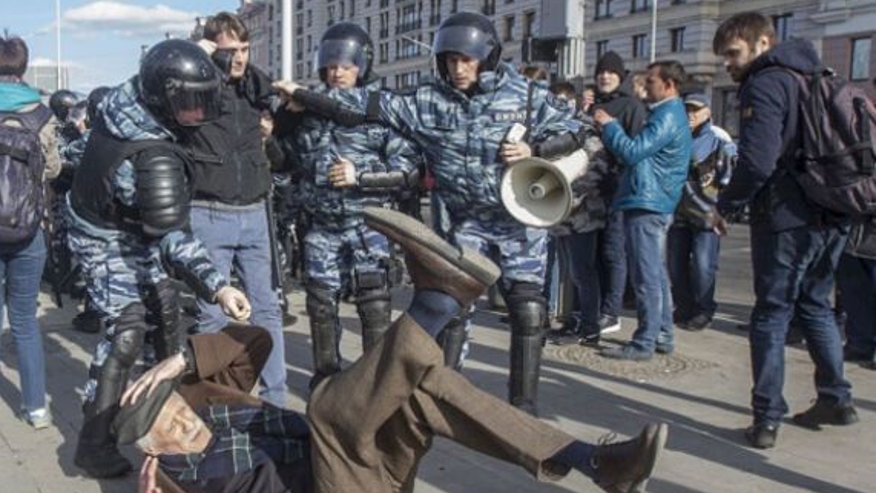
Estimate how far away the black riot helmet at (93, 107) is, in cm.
586.3
